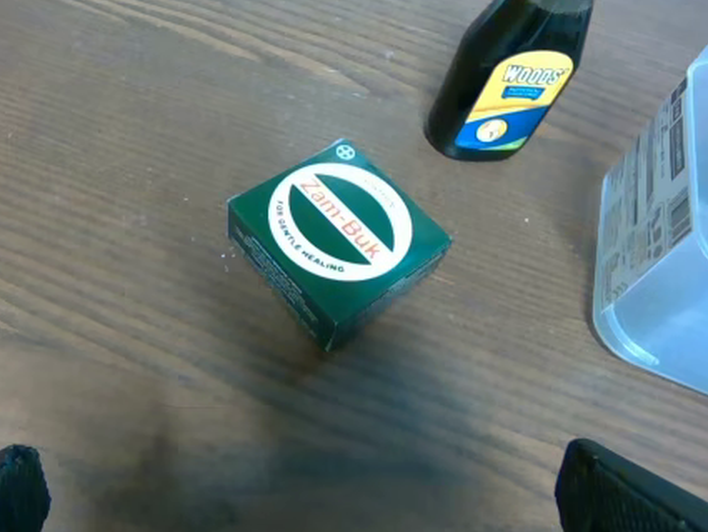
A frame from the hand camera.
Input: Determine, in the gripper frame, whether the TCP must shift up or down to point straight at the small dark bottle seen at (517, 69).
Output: The gripper should go up.
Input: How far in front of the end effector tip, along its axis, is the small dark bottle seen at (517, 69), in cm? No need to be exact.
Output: The small dark bottle seen at (517, 69): 17 cm.
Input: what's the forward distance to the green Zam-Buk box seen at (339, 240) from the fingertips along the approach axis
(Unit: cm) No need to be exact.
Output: Roughly 12 cm.
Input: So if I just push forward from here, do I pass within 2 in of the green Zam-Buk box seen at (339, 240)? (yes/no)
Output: Yes.
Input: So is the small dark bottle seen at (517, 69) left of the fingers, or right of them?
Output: Looks like right.
